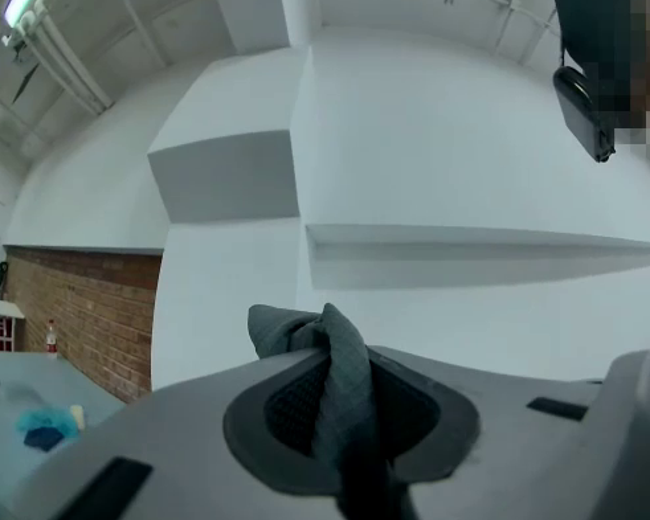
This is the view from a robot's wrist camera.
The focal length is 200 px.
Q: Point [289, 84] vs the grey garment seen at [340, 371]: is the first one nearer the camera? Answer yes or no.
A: No
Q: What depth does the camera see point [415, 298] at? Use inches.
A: 23.5in or so.
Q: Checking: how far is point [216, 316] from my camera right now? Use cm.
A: Approximately 45.5cm.
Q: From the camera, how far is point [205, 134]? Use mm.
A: 429mm.
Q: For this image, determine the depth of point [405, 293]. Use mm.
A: 606mm or so.
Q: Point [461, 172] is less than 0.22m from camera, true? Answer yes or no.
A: No
